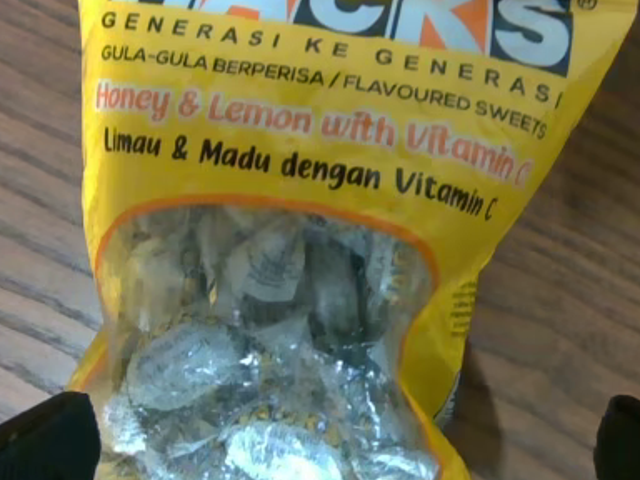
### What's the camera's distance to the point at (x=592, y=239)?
13.1 cm.

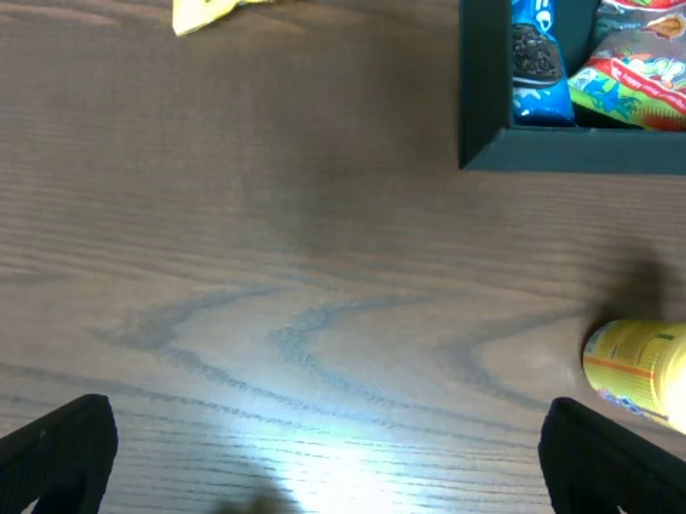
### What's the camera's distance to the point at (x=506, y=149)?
27.4 cm.

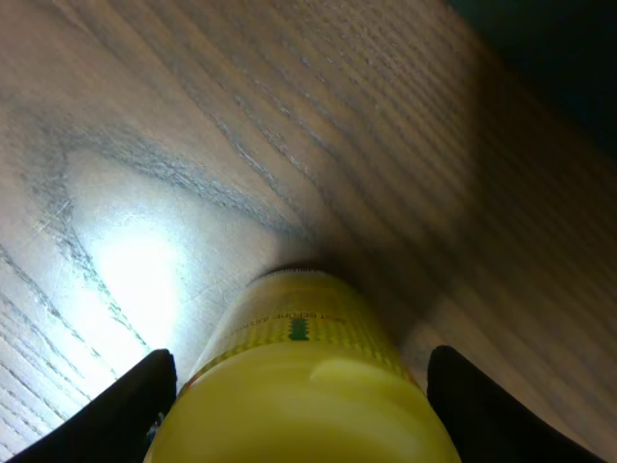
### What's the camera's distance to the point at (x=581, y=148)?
14.6 cm.

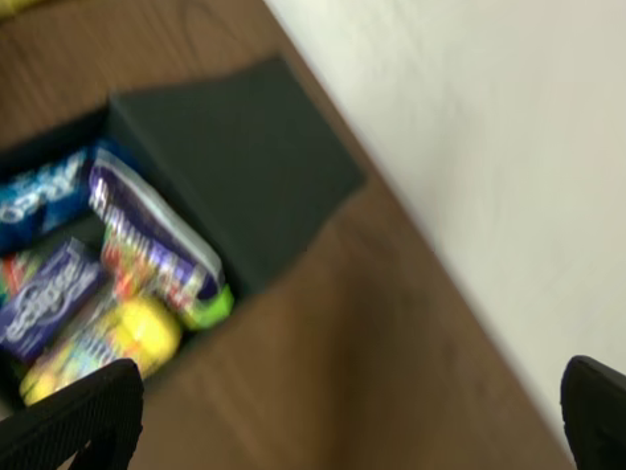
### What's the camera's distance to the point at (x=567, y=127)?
43.5 cm.

